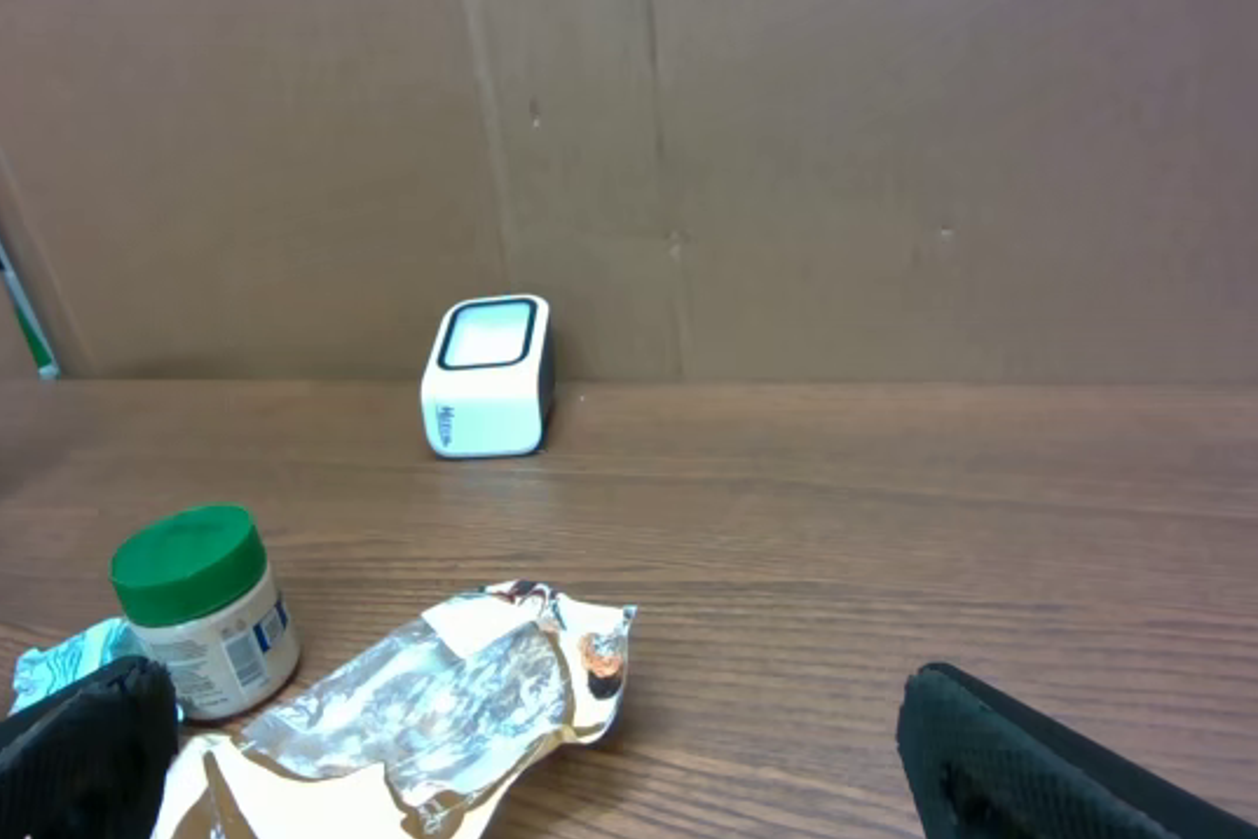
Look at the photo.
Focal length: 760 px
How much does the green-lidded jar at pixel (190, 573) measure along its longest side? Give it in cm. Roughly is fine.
10 cm or so.
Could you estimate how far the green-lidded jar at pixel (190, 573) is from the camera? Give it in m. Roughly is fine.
Roughly 0.33 m from the viewpoint.
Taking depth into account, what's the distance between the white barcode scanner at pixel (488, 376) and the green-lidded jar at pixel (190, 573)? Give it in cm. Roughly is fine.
It comes to 27 cm.
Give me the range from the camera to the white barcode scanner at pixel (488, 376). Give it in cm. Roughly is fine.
Somewhere near 55 cm.
